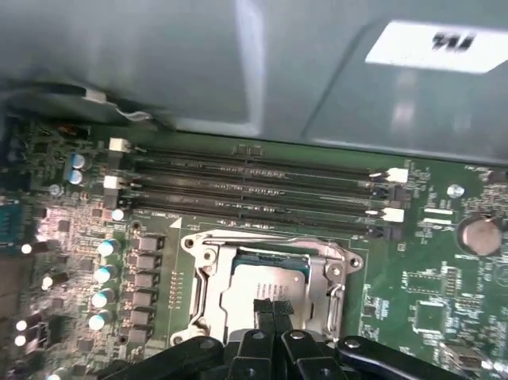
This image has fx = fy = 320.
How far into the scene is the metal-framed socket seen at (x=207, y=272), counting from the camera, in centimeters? 17.8 cm.
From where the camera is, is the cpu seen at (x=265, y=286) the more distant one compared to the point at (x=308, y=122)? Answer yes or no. Yes.
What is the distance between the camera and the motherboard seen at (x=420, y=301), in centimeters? 17.7 cm.
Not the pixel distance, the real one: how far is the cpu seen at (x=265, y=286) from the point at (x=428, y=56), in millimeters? 133 mm.
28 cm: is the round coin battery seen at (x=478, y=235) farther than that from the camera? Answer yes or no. No.
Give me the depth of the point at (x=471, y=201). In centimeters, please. 17.8 cm.
